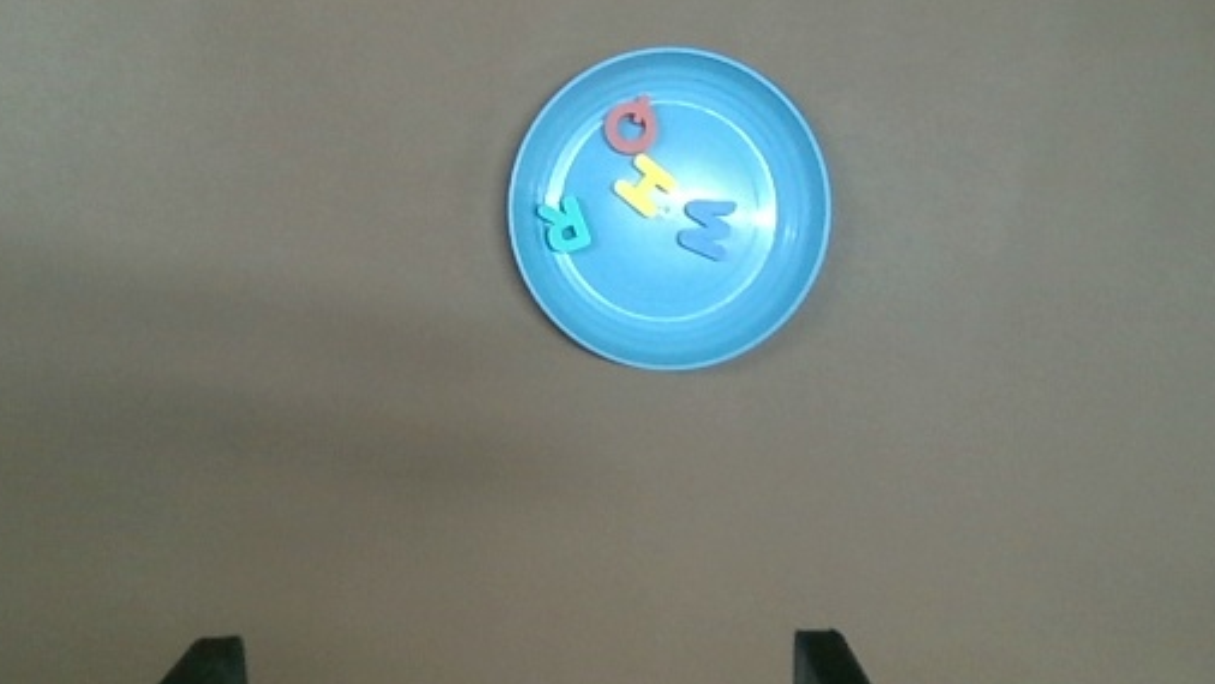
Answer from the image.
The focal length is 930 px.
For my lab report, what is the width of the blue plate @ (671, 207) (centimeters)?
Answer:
19.5 centimeters
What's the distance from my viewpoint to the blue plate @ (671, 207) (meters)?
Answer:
0.585 meters
